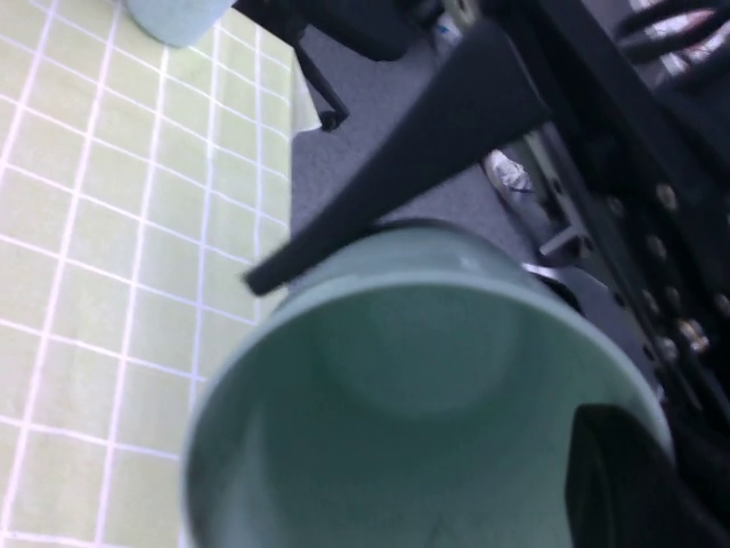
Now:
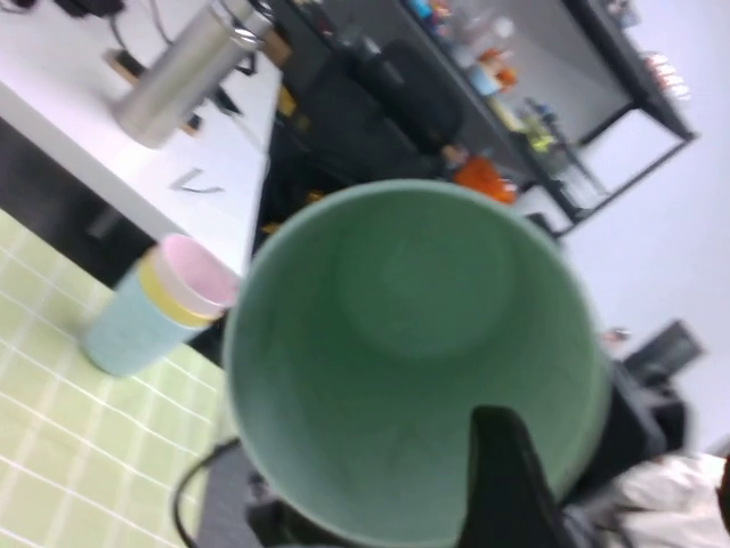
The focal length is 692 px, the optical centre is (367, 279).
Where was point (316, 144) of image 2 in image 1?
out of view
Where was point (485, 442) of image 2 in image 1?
on the gripper
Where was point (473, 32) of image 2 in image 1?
out of view
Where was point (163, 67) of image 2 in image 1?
out of view
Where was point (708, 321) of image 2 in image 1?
out of view
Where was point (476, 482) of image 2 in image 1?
on the gripper
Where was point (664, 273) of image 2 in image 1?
out of view
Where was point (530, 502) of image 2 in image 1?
on the gripper
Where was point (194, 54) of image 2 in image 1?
out of view
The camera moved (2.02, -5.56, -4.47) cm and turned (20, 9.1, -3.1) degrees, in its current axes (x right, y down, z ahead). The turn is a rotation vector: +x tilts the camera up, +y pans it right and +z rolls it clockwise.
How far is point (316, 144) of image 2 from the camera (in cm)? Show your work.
In image 1: out of view, so can't triangulate
Estimated depth ≈ 170.3 cm
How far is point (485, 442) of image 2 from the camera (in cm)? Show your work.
In image 1: it moves with the camera, so can't triangulate
Estimated depth ≈ 9.9 cm
